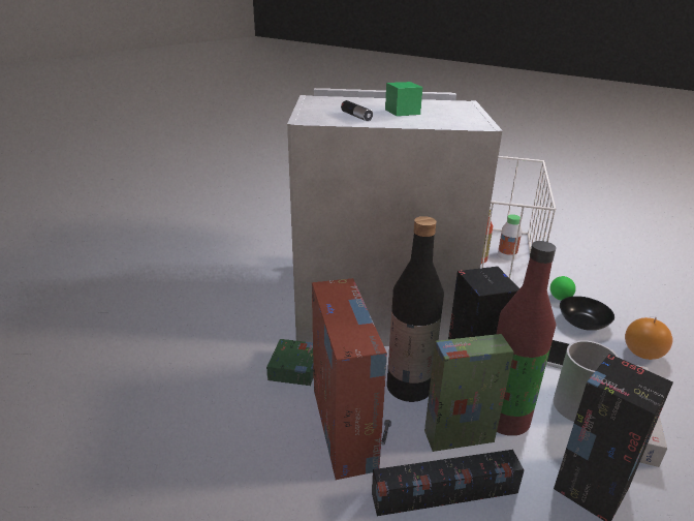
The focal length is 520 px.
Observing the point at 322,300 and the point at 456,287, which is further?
the point at 456,287

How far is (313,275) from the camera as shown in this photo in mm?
887

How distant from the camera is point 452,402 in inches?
27.78

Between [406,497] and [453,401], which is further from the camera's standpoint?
[453,401]

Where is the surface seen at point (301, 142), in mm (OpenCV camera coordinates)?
(-67, -174, 776)

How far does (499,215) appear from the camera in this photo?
1.48m

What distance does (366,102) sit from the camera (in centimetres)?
90.0

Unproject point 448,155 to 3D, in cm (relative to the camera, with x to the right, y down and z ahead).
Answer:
(15.3, -15.7, 78.0)

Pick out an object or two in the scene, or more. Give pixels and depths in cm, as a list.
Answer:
- box (348, 376): 62.2 cm
- battery (356, 111): 79.5 cm

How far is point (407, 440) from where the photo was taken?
76.6cm

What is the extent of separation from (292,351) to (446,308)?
0.909 feet

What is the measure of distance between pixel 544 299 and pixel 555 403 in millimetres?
241

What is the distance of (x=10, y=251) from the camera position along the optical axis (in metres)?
1.25

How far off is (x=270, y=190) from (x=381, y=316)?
806 millimetres

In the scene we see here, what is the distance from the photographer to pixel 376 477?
65.6cm

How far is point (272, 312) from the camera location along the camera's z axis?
1047 millimetres

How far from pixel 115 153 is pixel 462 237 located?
1481 millimetres

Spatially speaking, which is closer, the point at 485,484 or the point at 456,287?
the point at 485,484
